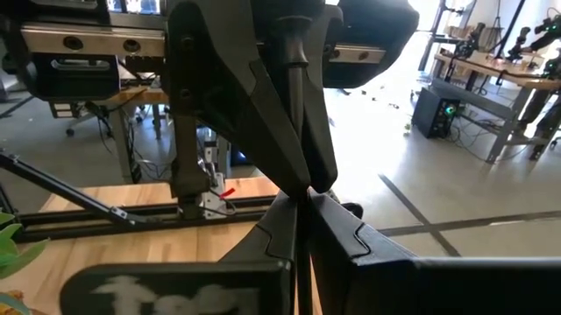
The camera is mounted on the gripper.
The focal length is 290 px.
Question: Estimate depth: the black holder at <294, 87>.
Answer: about 9.9 centimetres

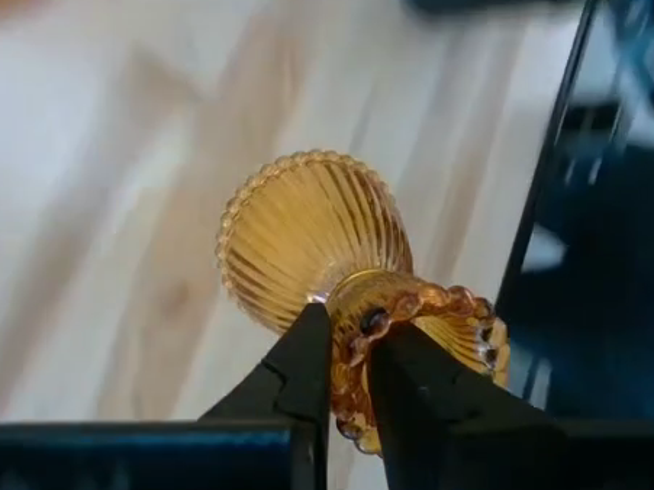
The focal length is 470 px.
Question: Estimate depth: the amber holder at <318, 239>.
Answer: about 13.0 centimetres

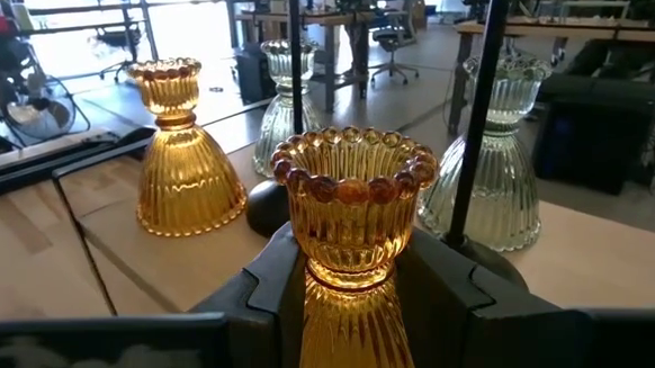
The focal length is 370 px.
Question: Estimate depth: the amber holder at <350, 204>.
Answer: about 7.5 centimetres

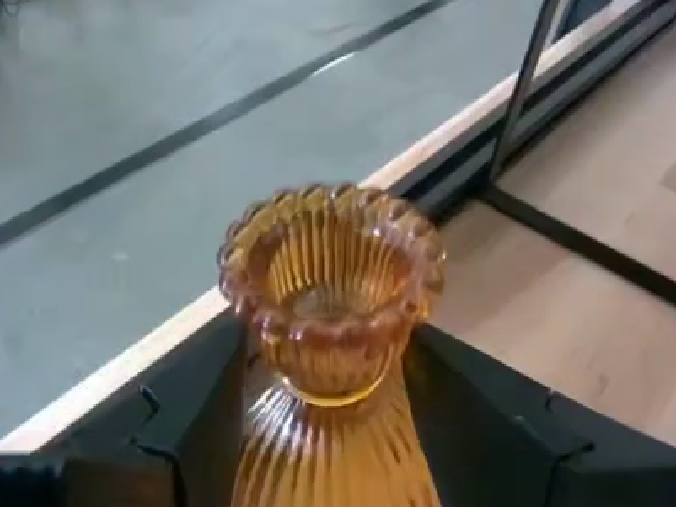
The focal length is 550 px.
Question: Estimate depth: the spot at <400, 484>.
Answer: about 11.9 centimetres

